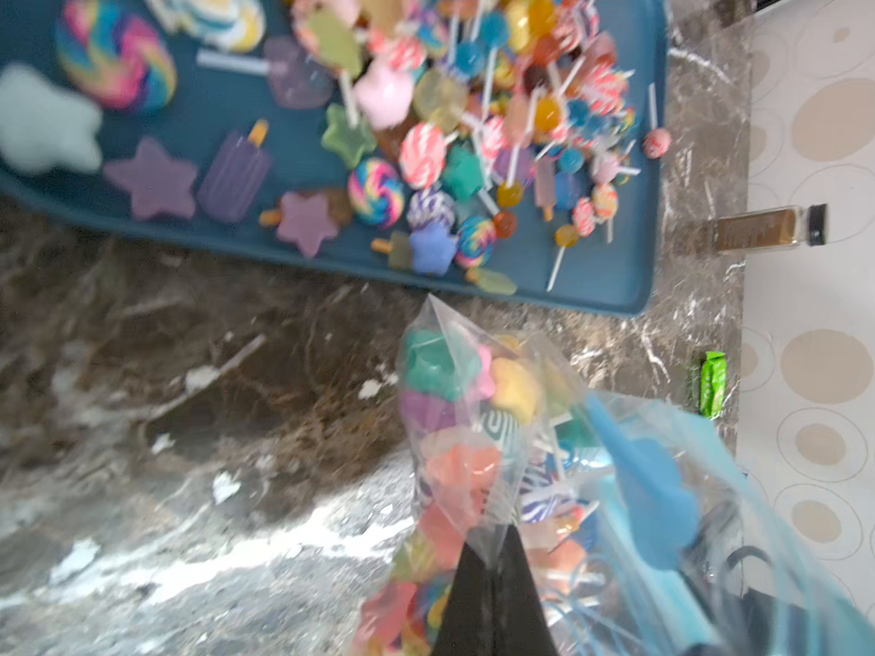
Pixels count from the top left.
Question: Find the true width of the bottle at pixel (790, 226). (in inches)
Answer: 1.7 inches, roughly.

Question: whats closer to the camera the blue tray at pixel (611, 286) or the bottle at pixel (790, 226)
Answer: The blue tray, by the look of it.

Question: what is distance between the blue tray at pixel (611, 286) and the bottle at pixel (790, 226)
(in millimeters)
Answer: Roughly 271 millimeters.

